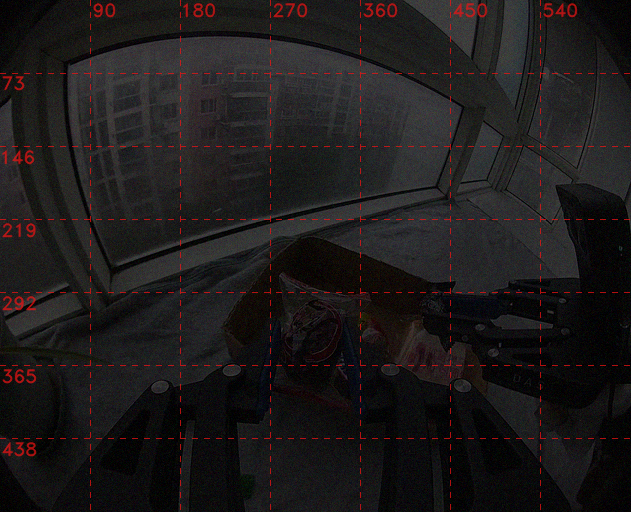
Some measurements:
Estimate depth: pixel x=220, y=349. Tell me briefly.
The z-distance from the camera to pixel x=220, y=349 is 23.7 centimeters.
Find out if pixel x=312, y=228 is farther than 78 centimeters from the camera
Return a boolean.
false
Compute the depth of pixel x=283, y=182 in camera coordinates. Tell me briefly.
The range from the camera to pixel x=283, y=182 is 35.9 centimeters.
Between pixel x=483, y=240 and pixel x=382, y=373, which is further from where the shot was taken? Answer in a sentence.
Of pixel x=382, y=373 and pixel x=483, y=240, the more distant from the viewpoint is pixel x=483, y=240.
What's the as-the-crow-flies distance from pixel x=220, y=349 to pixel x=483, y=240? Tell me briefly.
distance from pixel x=220, y=349 to pixel x=483, y=240 is roughly 63.5 centimeters
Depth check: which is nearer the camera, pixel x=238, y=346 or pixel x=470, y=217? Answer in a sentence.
When pixel x=238, y=346 and pixel x=470, y=217 are compared by distance to the camera, the closer is pixel x=238, y=346.
